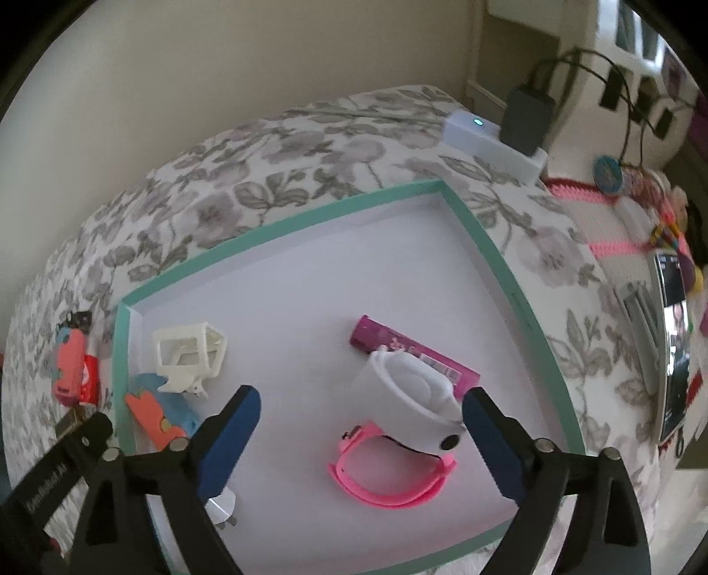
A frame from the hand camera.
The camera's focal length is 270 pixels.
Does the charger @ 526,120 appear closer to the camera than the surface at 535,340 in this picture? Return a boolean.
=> false
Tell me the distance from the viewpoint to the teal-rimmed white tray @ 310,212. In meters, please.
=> around 0.181 meters
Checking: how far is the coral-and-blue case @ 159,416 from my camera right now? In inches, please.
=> around 5.4 inches
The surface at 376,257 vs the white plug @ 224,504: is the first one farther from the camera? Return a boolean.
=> true
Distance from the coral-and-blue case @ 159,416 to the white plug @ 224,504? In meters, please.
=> around 0.072 meters
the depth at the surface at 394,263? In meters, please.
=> around 0.190 meters
